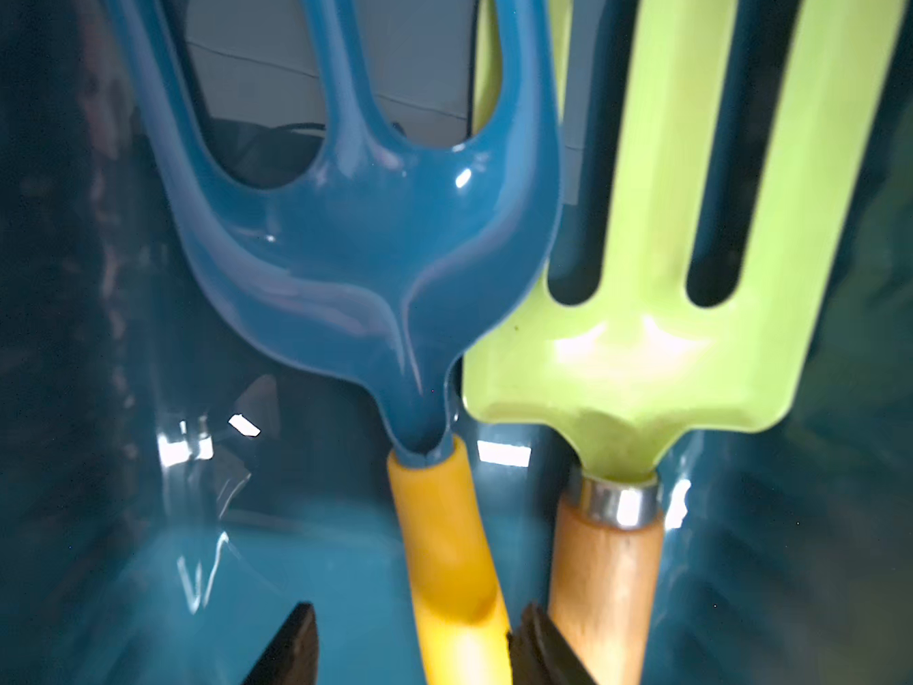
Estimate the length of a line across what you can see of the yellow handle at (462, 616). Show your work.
True size: about 2.1 cm
Edges: (416, 625), (505, 609)
Size in pixels = sqrt((505 - 416)^2 + (625 - 609)^2) = 90 px
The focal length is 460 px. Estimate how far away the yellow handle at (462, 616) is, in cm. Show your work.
Distance = focal length * true size / size in pixels = 460 * 2.1 / 90 = 10.7 cm
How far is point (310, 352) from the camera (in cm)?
9.5
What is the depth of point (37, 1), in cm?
7.2
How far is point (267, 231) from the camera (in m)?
0.09
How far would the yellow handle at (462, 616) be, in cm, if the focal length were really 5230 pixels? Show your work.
Distance = focal length * true size / size in pixels = 5230 * 2.1 / 90 = 122.0 cm
